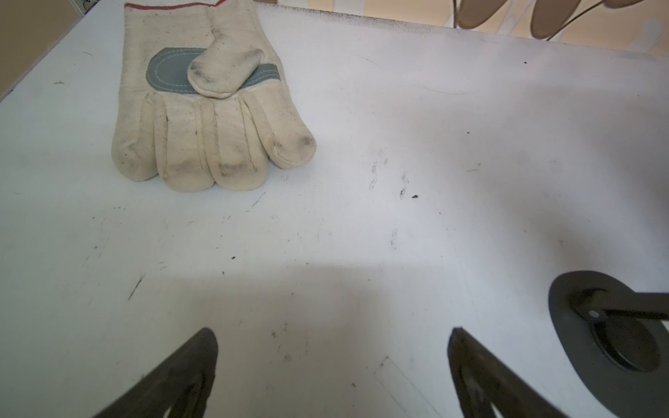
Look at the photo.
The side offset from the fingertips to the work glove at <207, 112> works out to 0.10 meters to the left.
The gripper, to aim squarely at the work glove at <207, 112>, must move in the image up.
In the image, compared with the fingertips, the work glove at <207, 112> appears higher.
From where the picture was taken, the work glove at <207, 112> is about 0.18 meters away.
